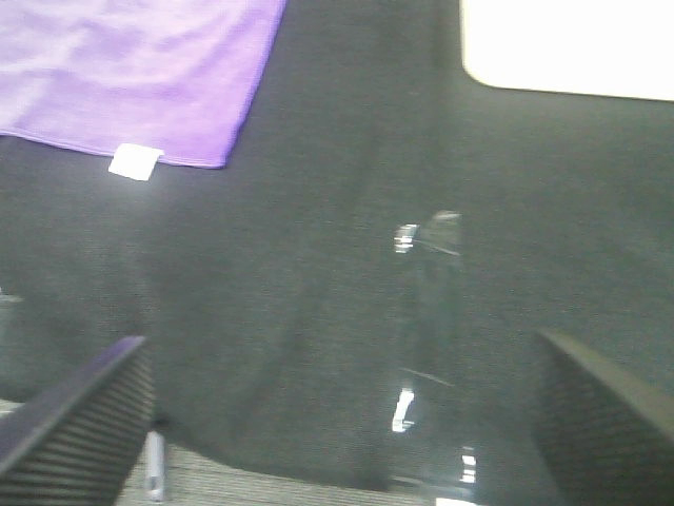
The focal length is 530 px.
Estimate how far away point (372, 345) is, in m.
0.341
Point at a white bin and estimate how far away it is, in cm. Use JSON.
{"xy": [568, 41], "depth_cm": 50.9}
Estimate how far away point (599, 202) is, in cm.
40.7
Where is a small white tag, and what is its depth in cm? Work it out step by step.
Location: (135, 160)
Opposite edges: (114, 155), (154, 166)
Size in the image = √((154 - 114)² + (166 - 155)²) = 41 px
Physical size ≈ 3.5 cm
Distance from the camera = focal length × physical size / size in the image = 530 × 3.5 / 41 = 45.2 cm
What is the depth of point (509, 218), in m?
0.397
